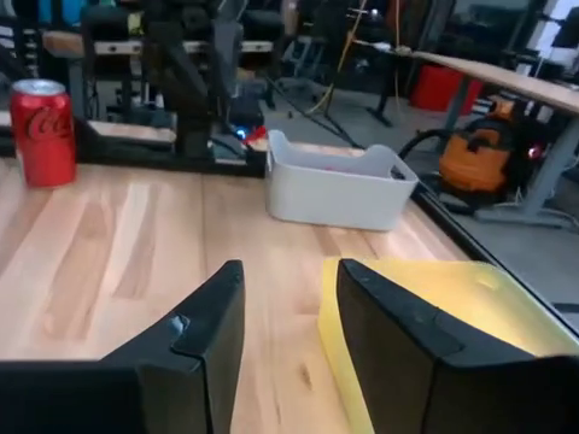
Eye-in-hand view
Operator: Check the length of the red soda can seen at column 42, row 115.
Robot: 0.126 m
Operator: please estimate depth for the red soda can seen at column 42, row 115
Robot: 0.439 m
